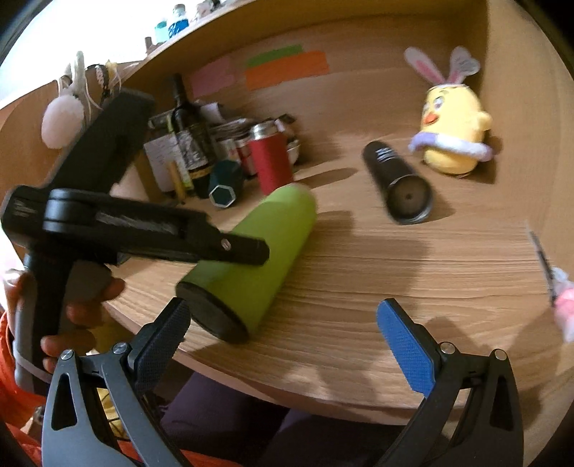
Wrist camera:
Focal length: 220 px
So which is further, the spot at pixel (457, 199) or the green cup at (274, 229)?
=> the spot at pixel (457, 199)
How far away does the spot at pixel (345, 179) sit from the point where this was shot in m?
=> 0.394 meters
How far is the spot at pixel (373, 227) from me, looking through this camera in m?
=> 0.251 meters
